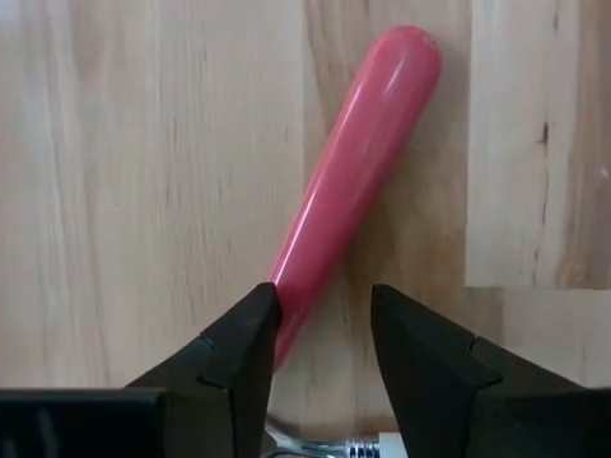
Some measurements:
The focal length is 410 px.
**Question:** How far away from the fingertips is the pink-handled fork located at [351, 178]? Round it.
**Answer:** My estimate: 3 cm.

